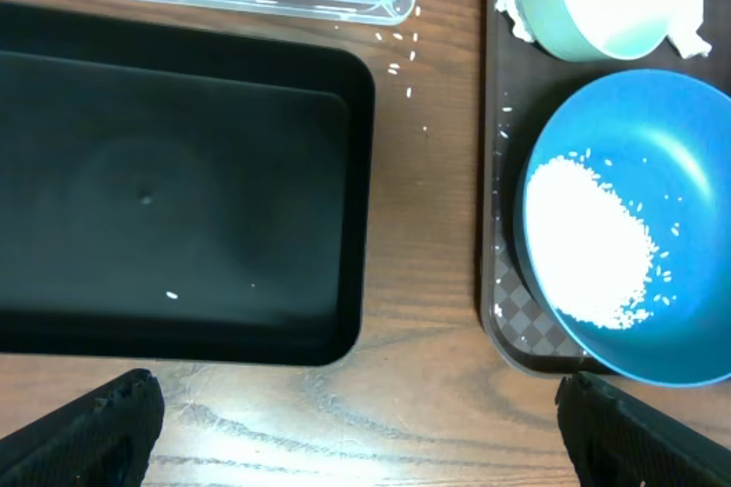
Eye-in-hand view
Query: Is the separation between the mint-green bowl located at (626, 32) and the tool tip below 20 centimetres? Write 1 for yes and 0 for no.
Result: 0
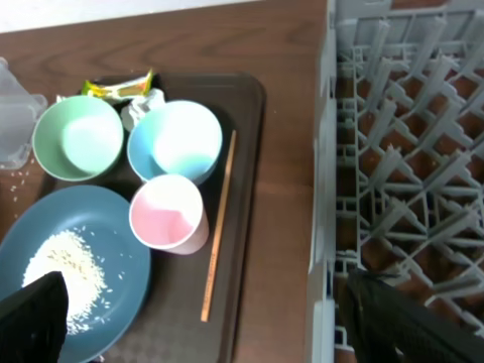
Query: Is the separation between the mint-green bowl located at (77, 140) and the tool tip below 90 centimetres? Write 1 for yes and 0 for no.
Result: 1
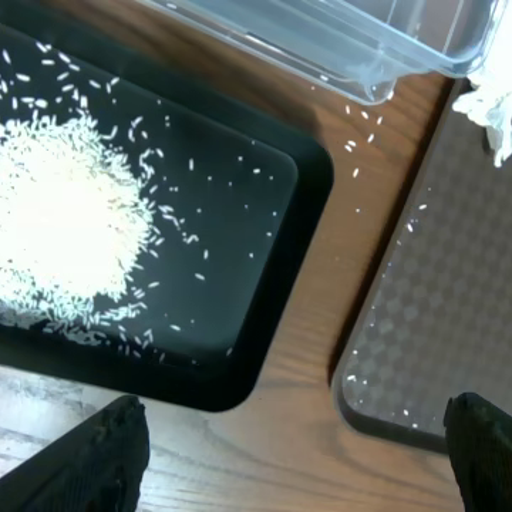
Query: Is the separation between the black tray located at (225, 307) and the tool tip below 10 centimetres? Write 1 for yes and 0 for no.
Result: 0
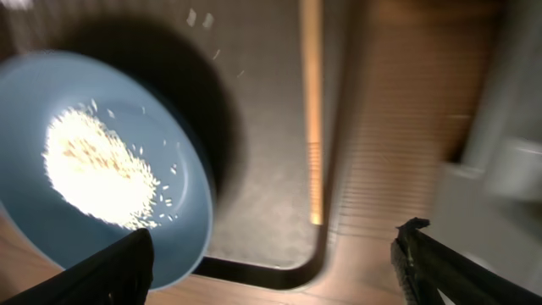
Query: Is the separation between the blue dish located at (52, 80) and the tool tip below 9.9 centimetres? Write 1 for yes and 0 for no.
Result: 0
